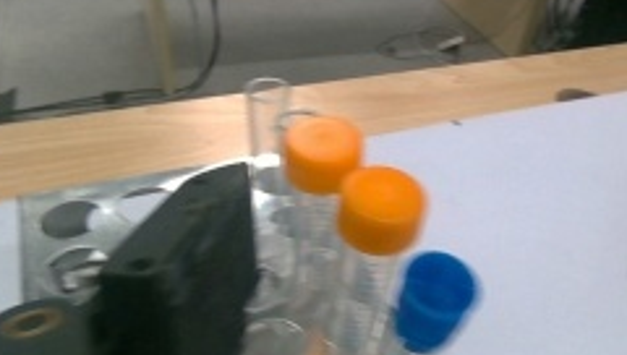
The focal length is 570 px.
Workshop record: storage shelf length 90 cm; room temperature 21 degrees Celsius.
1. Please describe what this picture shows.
The picture shows clear tubes with orange and blue caps in a metallic rack on a table, with a dark gripper part in the foreground.
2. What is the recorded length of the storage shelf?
90 cm
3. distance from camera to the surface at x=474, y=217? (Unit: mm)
316 mm.
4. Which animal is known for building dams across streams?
The beaver
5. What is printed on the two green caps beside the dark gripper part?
The two matching caps are orange rather than green, and no printing is visible on them.
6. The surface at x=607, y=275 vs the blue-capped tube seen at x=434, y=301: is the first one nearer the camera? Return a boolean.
False
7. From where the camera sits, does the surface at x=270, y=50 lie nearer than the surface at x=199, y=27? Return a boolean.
False
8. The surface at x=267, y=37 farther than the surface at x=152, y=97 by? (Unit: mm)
319 mm.
